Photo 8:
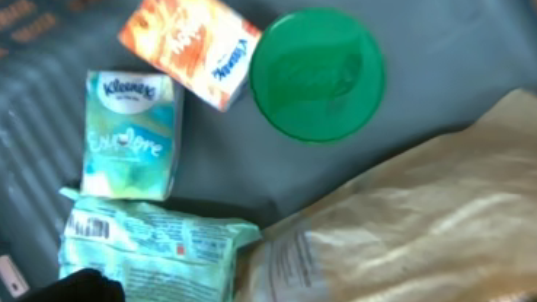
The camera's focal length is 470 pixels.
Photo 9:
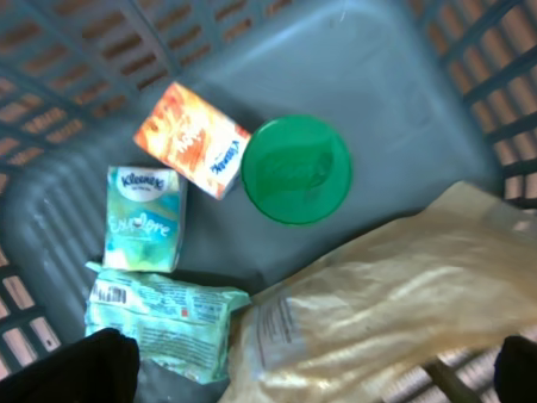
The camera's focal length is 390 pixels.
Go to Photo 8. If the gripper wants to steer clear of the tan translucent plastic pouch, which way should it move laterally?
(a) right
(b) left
b
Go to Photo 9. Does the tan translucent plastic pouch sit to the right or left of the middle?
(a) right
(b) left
a
